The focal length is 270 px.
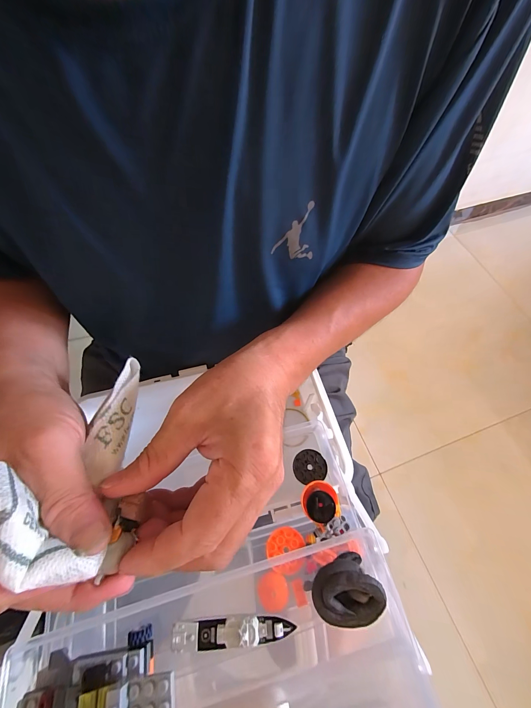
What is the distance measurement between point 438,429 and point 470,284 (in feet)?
2.161

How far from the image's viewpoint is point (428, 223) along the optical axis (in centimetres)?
24.5

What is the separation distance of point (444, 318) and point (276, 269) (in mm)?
1089

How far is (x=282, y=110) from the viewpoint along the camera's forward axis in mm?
140

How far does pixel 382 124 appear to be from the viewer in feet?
0.523

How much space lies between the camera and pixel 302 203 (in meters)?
0.183

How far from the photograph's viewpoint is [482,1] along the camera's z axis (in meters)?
0.126

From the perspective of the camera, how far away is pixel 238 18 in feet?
0.372

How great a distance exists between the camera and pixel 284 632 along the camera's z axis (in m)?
0.167

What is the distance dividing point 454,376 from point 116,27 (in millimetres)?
1149

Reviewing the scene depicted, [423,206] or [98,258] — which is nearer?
[98,258]

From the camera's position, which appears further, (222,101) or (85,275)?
(85,275)

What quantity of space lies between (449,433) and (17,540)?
1.010 m

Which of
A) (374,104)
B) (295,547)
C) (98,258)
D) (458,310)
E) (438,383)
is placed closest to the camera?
(374,104)

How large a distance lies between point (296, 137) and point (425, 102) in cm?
7.8

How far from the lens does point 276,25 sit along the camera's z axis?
0.117 meters

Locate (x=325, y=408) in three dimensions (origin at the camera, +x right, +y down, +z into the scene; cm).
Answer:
(6.4, 5.7, 28.4)

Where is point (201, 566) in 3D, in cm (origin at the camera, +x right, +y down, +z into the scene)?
(-3.6, 11.9, 15.1)

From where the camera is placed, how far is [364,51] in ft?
0.434

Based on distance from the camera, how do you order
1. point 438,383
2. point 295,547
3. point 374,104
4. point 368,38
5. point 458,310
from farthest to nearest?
point 458,310 > point 438,383 > point 295,547 > point 374,104 > point 368,38

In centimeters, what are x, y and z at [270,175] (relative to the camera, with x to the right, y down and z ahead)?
(0.3, -10.7, 16.2)

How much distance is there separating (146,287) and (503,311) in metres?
1.339

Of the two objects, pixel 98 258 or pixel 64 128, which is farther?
pixel 98 258
